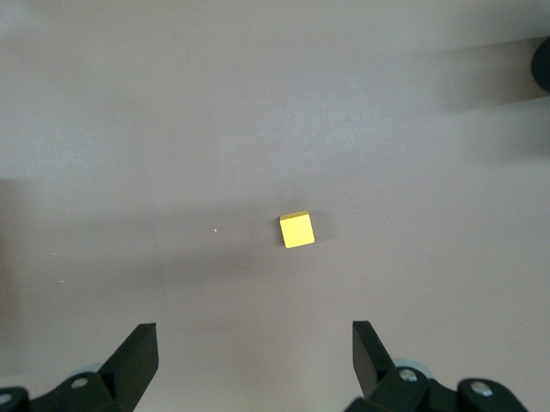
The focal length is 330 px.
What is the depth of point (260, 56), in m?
0.56
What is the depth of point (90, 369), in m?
0.66
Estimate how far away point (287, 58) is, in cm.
55.9
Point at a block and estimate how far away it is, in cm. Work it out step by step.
Pixel: (296, 229)
Endpoints: (293, 213), (300, 246)
Apparent span = √((300 − 293)² + (246 − 213)²) = 34 px
Actual span ≈ 5.6 cm
Depth = focal length × actual span ÷ apparent span = 330 × 5.6 ÷ 34 = 54.4 cm
